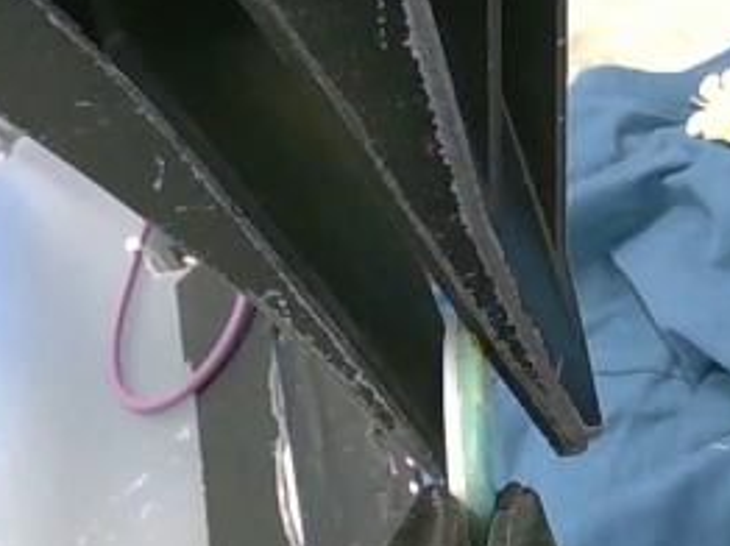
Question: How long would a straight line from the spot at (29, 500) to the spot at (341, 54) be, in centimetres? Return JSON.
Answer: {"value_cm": 58.4}

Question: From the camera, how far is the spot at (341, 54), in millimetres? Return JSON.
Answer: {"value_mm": 119}

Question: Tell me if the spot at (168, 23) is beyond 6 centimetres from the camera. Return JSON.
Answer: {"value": true}

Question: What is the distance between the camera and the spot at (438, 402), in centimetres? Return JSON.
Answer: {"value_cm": 15.4}

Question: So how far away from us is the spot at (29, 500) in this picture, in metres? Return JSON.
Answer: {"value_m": 0.650}

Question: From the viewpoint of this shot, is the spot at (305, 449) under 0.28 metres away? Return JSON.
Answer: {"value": false}

